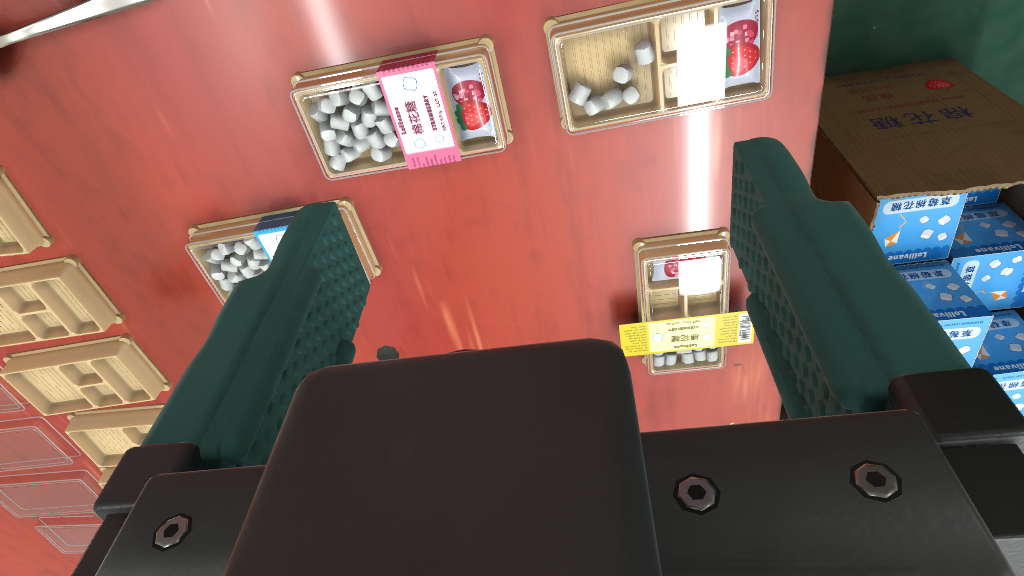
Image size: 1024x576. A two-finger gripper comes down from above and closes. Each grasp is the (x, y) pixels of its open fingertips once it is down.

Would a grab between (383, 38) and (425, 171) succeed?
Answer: Yes

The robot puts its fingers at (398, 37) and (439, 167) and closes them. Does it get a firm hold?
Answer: Yes

